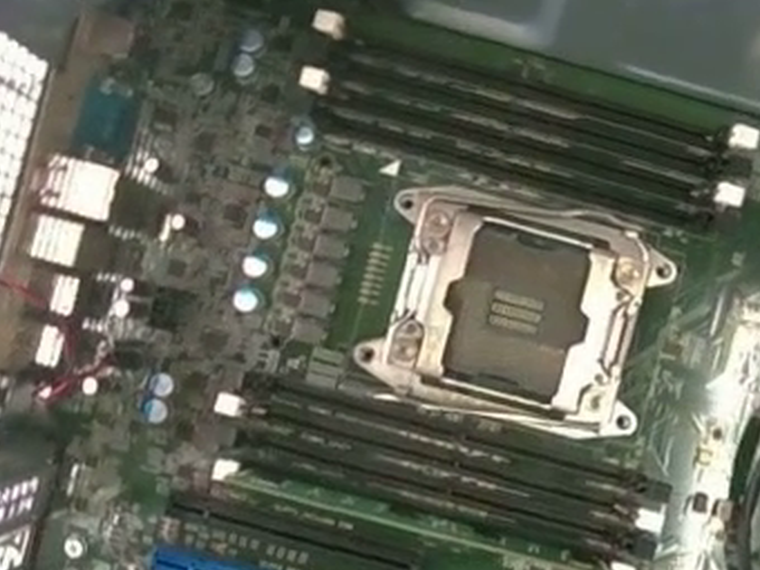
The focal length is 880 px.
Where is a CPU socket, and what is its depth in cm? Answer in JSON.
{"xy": [519, 298], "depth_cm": 31.3}
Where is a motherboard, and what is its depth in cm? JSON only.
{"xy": [457, 311], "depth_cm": 31.2}
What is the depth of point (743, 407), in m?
0.317
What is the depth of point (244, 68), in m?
0.307
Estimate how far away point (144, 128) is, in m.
0.313
